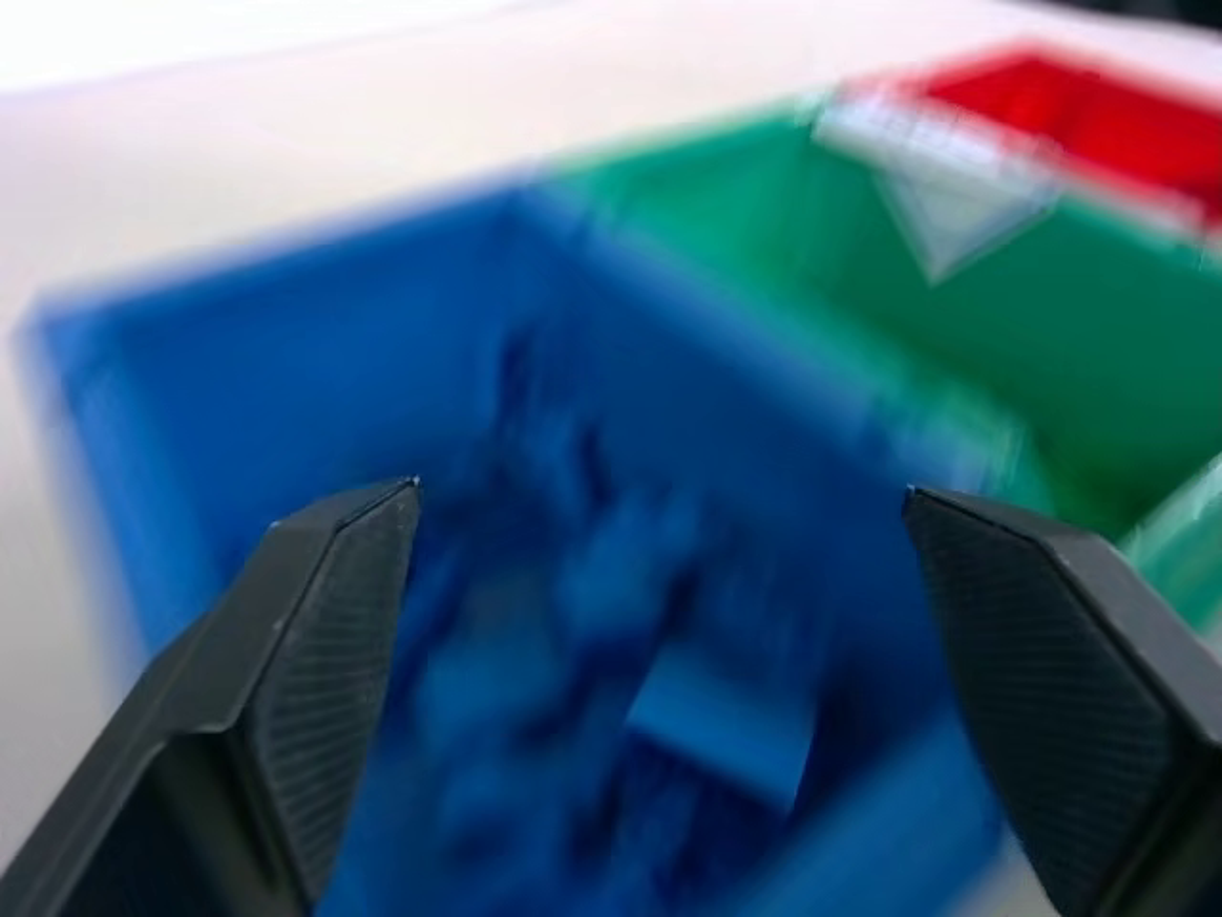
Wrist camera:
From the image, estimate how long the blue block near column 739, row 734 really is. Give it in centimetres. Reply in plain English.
At full length, the blue block near column 739, row 734 measures close to 3.4 centimeters.
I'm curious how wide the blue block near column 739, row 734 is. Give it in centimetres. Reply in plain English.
Side to side, the width of the blue block near column 739, row 734 is about 1.9 centimeters.
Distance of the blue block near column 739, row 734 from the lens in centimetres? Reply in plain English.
The picture puts the blue block near column 739, row 734 at a depth of 14.8 centimeters.
